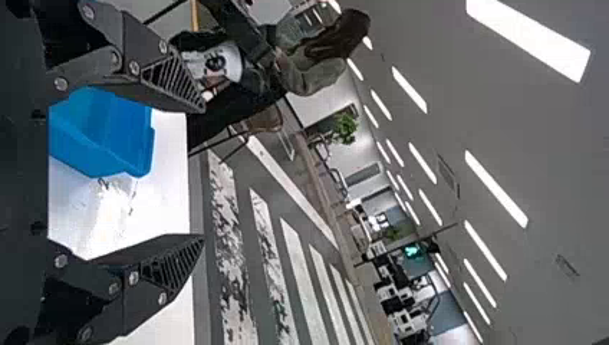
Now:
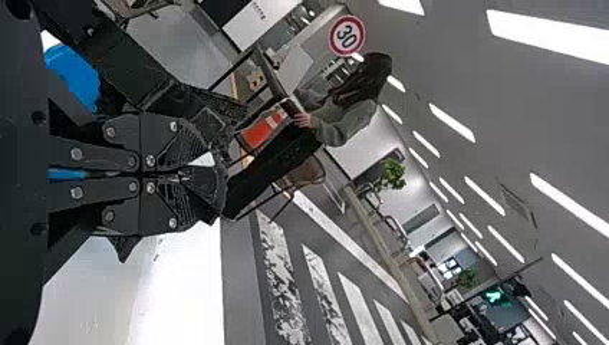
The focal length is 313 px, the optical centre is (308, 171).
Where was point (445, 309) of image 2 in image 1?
[369, 258]
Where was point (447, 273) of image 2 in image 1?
[376, 226]
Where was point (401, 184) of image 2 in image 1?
[351, 140]
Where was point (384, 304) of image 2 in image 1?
[317, 249]
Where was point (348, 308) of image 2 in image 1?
[285, 250]
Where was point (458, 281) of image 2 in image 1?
[385, 233]
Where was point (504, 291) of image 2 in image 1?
[421, 247]
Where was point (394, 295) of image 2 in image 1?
[327, 242]
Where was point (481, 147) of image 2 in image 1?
[431, 118]
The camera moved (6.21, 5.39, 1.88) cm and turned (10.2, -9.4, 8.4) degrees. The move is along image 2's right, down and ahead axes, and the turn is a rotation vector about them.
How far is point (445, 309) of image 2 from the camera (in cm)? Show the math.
Same point in image 1: (369, 258)
Lens distortion: small
With the camera's turn undone = (369, 258) rotated by (-10.2, 9.4, -8.4) degrees = (449, 313)
Shift in x = 449 − 445 = 4 px, too small to triangulate
Depth ≈ 625.2 cm
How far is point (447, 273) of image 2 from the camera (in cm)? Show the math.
Same point in image 1: (376, 226)
Lens distortion: small
With the camera's turn undone = (376, 226) rotated by (-10.2, 9.4, -8.4) degrees = (450, 275)
Shift in x = 450 − 447 = 3 px, too small to triangulate
Depth ≈ 697.9 cm
